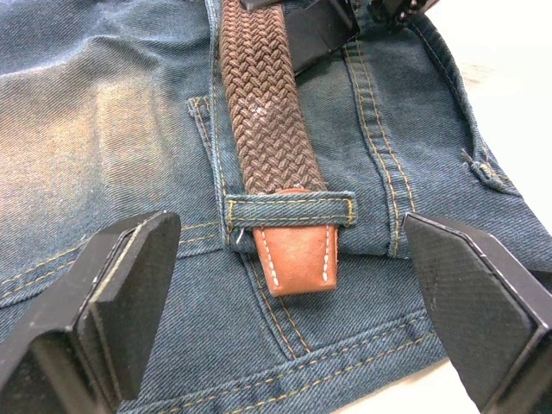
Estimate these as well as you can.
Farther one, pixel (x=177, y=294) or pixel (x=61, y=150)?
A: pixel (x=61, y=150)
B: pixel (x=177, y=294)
A
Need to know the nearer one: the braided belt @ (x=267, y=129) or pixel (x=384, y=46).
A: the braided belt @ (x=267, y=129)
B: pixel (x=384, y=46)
A
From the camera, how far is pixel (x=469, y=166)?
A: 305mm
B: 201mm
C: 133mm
C
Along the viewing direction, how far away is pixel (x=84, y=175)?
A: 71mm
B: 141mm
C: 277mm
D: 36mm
B
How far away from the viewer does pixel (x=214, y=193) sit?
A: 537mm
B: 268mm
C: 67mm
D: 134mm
D
